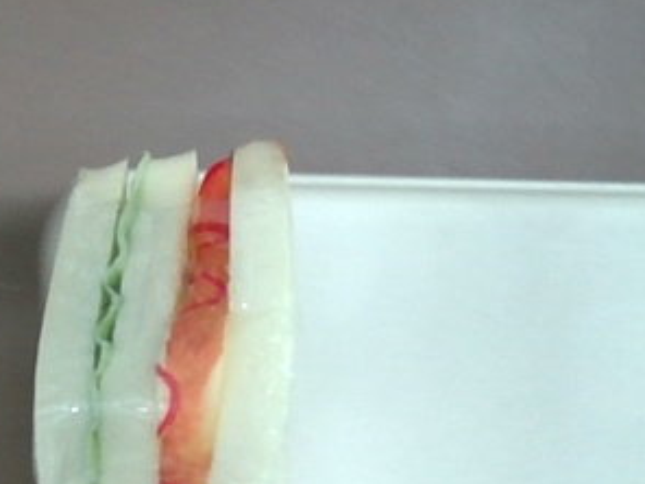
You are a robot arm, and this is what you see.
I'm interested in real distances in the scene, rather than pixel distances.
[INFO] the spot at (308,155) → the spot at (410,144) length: 3.9 cm
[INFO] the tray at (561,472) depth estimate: 35.9 cm
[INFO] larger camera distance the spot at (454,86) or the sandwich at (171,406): the spot at (454,86)
